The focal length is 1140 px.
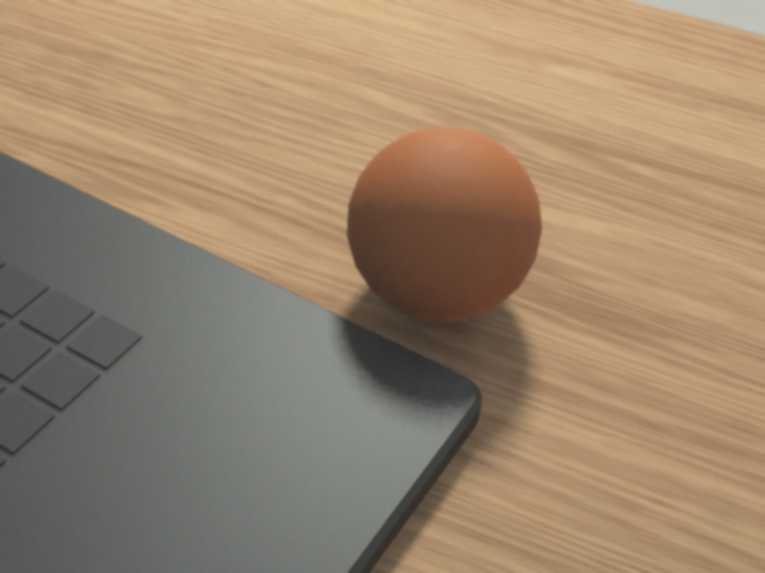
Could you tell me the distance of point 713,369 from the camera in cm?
37.0

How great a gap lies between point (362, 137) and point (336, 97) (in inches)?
1.12

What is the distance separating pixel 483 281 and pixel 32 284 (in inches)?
5.62

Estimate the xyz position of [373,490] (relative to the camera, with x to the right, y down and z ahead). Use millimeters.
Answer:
(-2, 56, 313)

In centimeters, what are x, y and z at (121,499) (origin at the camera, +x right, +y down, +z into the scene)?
(-7.0, 5.7, 30.6)

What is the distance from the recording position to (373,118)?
45.8 centimetres

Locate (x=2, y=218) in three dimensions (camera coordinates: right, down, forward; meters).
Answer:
(-0.129, -0.023, 0.384)

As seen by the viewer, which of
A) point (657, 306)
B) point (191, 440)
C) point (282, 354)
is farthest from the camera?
point (657, 306)

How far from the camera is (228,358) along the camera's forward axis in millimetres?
345

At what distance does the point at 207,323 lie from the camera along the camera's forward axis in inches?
13.96

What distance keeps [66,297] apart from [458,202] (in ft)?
0.42

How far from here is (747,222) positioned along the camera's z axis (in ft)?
1.39

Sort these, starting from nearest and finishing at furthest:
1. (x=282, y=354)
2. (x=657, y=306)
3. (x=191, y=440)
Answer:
(x=191, y=440), (x=282, y=354), (x=657, y=306)

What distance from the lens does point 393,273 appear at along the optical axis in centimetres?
34.4

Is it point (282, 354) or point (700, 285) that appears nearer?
point (282, 354)

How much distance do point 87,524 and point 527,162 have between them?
8.90 inches

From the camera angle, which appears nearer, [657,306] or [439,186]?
[439,186]

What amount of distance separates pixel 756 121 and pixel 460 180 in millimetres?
194

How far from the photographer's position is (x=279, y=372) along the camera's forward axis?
0.34 meters

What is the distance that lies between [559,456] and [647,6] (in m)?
0.28

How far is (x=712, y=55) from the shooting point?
1.667 feet

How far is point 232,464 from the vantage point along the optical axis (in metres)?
0.32
